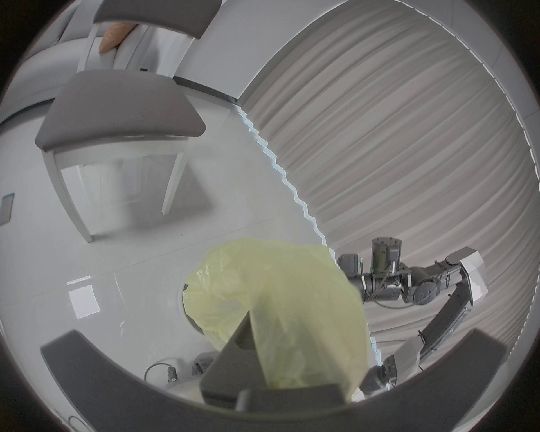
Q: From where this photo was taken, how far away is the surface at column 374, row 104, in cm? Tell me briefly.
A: Approximately 88.5cm.
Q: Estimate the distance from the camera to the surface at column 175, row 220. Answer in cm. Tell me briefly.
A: About 57.9cm from the camera.
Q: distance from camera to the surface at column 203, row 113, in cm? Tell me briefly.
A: Roughly 113.7cm from the viewpoint.
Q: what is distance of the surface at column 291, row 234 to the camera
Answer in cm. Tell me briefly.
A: About 112.6cm.
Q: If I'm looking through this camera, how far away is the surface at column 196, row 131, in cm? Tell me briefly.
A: 28.9cm from the camera.
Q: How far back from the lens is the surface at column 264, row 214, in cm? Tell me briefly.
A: 101.9cm or so.
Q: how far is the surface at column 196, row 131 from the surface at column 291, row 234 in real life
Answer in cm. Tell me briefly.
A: 96.5cm or so.
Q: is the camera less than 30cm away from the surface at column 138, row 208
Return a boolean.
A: False
